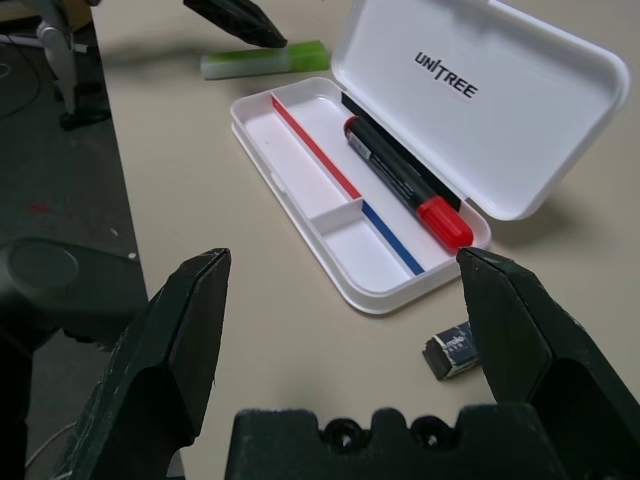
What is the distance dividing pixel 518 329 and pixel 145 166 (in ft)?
0.839

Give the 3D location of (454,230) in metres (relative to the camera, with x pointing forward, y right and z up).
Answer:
(0.210, 0.075, 0.005)

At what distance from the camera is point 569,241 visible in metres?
0.219

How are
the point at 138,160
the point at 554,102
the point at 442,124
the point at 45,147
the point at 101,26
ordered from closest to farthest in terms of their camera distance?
the point at 554,102, the point at 442,124, the point at 138,160, the point at 101,26, the point at 45,147

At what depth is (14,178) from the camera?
1.509 meters

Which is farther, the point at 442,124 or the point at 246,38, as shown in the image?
the point at 246,38

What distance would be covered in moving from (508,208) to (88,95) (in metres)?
1.989

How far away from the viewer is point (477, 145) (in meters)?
0.223

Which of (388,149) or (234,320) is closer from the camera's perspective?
(234,320)

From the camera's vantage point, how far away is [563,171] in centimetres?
18.4

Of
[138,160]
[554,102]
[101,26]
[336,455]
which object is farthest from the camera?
[101,26]

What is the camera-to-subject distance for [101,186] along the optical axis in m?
1.451

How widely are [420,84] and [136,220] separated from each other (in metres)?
0.199

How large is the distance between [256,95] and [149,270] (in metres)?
0.156

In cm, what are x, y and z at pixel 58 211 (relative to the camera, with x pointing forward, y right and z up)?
(138.1, -90.1, 10.1)

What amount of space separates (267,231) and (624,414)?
0.615 ft

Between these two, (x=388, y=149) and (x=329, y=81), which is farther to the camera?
(x=329, y=81)

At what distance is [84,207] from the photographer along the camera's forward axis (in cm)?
138.5

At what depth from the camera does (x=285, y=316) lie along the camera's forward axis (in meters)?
0.195

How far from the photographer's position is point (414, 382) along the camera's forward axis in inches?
6.81

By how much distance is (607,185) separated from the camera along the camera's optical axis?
0.247m

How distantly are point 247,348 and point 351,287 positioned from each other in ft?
0.187

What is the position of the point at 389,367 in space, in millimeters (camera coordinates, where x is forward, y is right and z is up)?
(178, 34, -58)
